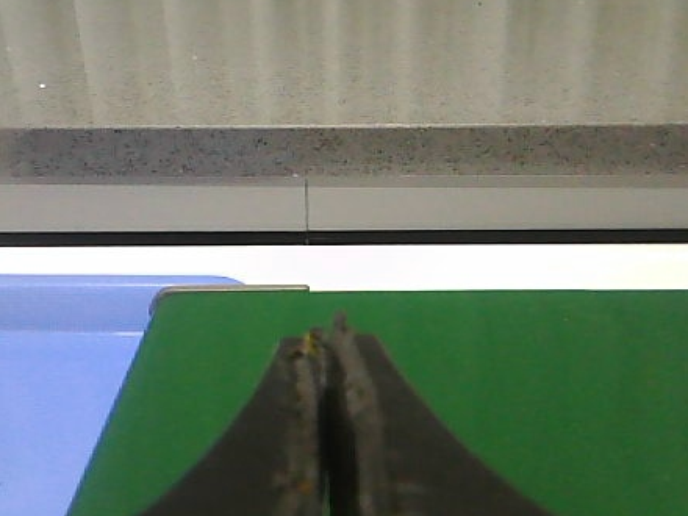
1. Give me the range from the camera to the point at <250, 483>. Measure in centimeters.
7.6
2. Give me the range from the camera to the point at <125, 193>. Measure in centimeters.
57.2
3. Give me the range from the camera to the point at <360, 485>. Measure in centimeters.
8.0
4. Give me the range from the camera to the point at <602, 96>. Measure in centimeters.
59.6
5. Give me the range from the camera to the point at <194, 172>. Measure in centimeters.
55.7
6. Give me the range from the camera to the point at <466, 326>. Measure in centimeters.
36.1
